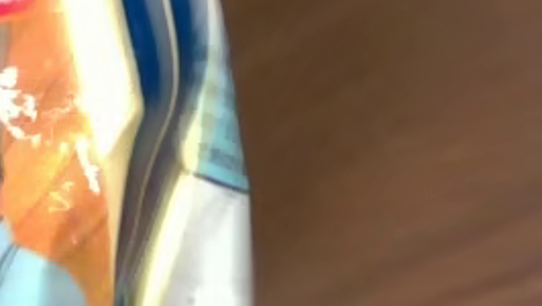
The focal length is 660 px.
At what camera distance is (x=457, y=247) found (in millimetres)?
255

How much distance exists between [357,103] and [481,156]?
0.158ft

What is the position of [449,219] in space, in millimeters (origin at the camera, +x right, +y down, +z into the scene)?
(63, 24, 257)

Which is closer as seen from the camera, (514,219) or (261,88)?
(514,219)

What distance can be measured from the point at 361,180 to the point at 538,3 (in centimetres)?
9.0

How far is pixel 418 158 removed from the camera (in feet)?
0.86

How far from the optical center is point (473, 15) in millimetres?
269

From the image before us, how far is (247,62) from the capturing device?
0.28m

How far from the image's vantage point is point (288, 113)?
0.27 metres

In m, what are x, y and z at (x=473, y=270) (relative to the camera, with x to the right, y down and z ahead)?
(0.070, 0.042, 0.253)

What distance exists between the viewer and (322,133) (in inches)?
10.63

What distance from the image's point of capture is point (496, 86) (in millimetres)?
263

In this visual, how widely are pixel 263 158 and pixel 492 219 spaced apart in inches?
3.34

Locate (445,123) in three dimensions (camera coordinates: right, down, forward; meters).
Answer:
(0.063, -0.011, 0.263)

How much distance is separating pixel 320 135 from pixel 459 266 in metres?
0.07

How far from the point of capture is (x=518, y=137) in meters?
0.26

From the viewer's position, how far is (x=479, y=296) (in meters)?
0.25

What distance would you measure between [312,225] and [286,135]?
37 mm

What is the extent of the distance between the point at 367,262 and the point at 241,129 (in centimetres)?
7.1
